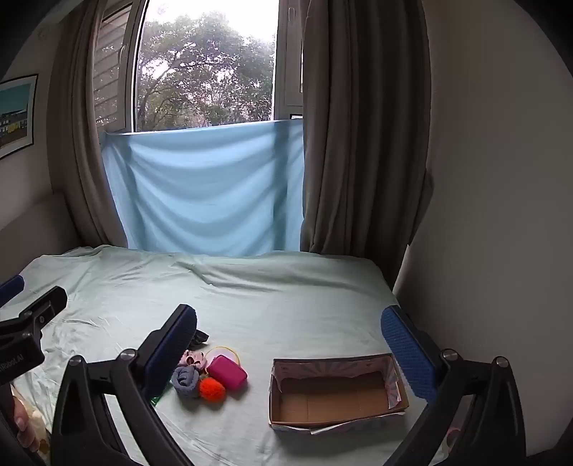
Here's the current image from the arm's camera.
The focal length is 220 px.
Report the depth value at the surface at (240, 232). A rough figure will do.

The surface at (240, 232) sits about 1228mm away.

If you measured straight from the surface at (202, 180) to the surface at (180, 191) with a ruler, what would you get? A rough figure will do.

approx 153mm

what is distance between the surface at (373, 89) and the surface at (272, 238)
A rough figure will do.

Estimated: 938mm.

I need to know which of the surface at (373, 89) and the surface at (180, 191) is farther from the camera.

The surface at (180, 191) lies farther out.

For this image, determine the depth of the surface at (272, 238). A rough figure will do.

I'd say 1255mm.

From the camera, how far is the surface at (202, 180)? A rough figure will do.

Approximately 1074mm.

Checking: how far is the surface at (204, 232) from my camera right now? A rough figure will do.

It's about 1222mm away.

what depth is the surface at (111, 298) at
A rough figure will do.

Depth: 714mm.

